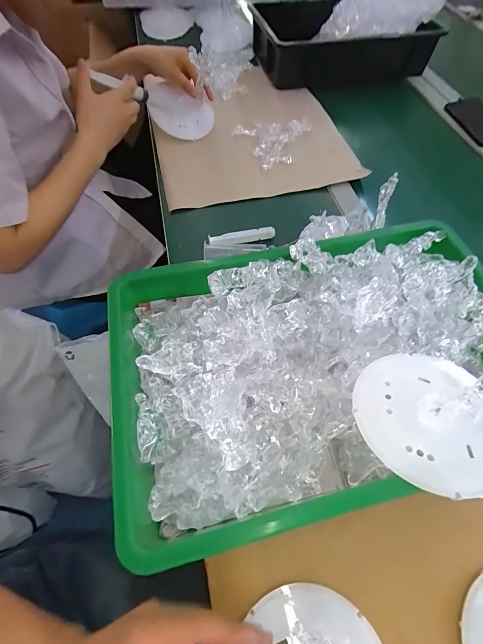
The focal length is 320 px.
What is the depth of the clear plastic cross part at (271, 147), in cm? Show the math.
Edge pixels: (232, 134), (311, 126)
Actual size ≈ 15.1 cm
Size in pixels = sqrt((311 - 232)^2 + (134 - 126)^2) = 79 px
Distance = focal length * actual size / size in pixels = 320 * 15.1 / 79 = 61.2 cm
